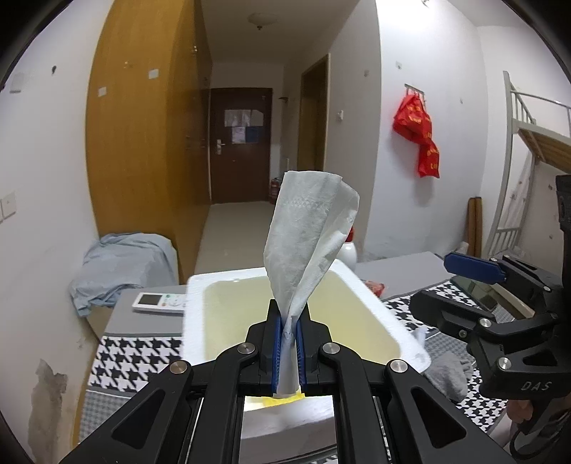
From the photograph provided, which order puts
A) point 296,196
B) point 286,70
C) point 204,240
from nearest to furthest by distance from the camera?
1. point 296,196
2. point 204,240
3. point 286,70

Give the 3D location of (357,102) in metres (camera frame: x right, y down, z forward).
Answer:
(0.515, -1.074, 1.303)

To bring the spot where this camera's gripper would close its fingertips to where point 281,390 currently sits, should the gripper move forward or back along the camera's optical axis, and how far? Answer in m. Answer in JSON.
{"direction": "back", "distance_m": 0.027}

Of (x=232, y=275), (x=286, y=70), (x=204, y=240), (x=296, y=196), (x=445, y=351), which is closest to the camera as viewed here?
(x=296, y=196)

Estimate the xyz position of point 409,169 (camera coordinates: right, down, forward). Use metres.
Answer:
(0.863, -0.560, 1.311)

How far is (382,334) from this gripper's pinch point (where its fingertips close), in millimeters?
96

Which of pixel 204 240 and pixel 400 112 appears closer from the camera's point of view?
pixel 400 112

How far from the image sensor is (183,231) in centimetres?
149.0

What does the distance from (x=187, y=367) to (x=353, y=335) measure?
0.591ft

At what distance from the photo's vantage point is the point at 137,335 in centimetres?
30.9

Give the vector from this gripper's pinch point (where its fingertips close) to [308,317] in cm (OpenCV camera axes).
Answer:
(1.0, -0.2, -3.0)

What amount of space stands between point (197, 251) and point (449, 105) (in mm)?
2658

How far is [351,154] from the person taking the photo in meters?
1.51

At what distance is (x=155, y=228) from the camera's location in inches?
46.61

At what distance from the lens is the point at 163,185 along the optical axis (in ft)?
3.57

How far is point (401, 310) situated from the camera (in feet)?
1.32

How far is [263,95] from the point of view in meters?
3.01

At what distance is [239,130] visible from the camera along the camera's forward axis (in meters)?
3.21

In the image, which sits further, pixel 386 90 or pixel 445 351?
pixel 386 90

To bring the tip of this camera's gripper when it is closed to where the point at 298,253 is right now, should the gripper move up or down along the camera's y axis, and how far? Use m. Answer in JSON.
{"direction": "up", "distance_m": 0.032}

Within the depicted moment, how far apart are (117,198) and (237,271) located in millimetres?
1300

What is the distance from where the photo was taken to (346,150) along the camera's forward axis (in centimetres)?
156.4

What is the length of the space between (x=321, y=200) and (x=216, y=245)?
7.631ft

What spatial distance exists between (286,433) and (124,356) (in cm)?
33.4

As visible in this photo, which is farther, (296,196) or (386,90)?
(386,90)

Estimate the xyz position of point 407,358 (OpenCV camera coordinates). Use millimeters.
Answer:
(90, 82, 131)

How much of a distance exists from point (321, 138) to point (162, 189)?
1.68 m
